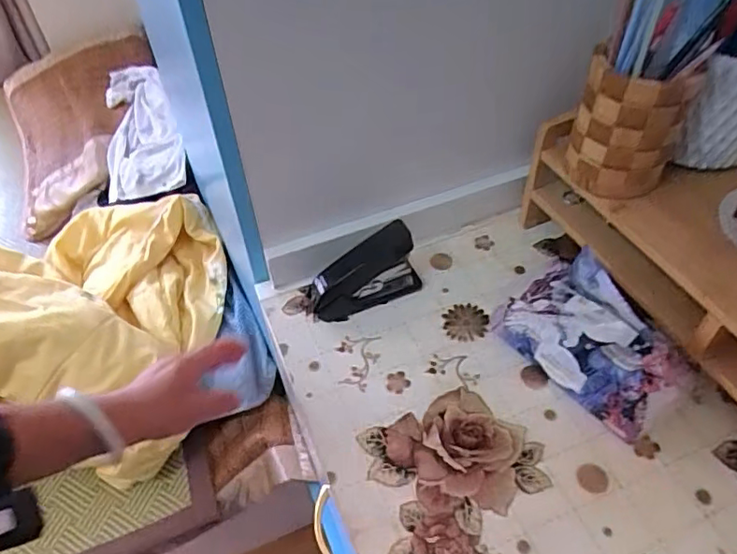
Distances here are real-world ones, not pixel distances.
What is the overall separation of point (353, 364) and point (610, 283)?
262 millimetres

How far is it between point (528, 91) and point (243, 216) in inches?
15.50

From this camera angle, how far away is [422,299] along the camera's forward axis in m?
0.649

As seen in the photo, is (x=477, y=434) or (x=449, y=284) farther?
(x=449, y=284)

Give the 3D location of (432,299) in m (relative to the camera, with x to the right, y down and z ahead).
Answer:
(0.072, 0.026, 0.647)

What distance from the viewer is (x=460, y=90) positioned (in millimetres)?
683

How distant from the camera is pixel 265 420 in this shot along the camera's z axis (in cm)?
79.1

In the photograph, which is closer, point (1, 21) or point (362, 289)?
point (362, 289)

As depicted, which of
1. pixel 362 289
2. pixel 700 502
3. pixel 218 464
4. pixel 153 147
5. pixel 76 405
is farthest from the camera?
pixel 153 147

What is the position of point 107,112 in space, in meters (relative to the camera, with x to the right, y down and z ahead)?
(-0.510, -0.320, 1.124)

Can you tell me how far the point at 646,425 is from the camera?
0.526 metres

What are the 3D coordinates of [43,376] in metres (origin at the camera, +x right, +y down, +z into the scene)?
(-0.389, 0.119, 0.691)

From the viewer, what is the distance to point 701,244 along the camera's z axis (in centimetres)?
52.9

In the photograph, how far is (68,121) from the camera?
1134 mm

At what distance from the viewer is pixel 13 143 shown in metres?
1.276

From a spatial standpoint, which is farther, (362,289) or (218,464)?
(218,464)

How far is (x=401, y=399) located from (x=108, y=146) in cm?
77.7

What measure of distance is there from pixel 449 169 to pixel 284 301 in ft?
1.261

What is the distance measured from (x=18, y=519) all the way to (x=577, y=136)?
0.557 metres

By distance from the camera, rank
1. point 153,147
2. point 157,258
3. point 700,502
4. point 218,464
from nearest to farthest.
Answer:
1. point 700,502
2. point 218,464
3. point 157,258
4. point 153,147

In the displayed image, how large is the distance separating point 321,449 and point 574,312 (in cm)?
26.7

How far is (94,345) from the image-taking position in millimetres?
705

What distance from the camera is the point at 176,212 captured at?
865mm
